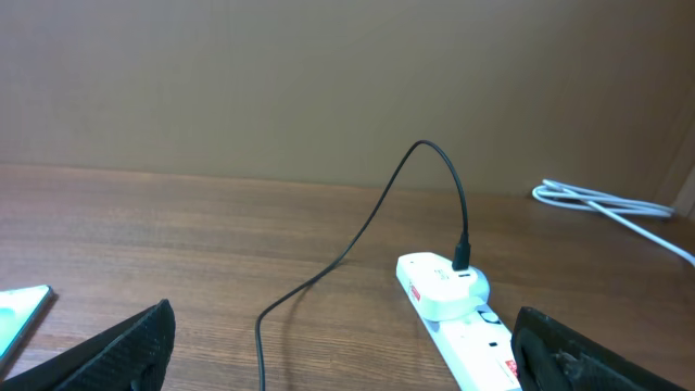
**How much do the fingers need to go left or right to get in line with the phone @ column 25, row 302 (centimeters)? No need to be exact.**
Left by 30 cm.

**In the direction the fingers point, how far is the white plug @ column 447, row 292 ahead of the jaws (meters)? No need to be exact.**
0.18 m.

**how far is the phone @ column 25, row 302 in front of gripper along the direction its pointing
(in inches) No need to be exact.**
7 in.

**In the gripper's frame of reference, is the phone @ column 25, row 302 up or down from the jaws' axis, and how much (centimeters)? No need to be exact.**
Down by 16 cm.

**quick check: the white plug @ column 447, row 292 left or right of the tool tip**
Right.

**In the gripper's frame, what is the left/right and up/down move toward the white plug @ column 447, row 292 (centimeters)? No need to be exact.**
Right by 9 cm, then down by 14 cm.

